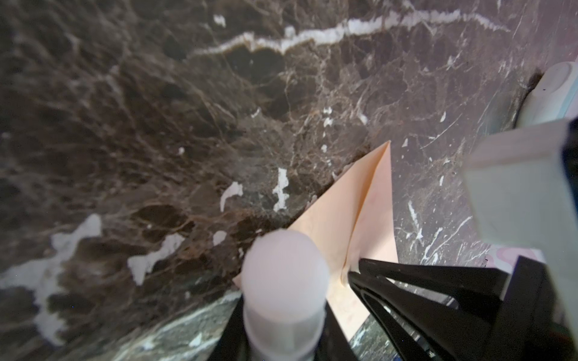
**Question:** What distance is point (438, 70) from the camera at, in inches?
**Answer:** 5.5 in

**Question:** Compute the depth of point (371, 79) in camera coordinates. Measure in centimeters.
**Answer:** 10.7 cm

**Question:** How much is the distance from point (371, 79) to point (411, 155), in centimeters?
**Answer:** 7.8 cm

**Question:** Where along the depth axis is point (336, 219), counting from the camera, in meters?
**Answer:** 0.123 m

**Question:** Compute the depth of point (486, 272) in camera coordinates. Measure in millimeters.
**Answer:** 106 mm

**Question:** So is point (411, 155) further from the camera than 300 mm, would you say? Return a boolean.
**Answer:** False

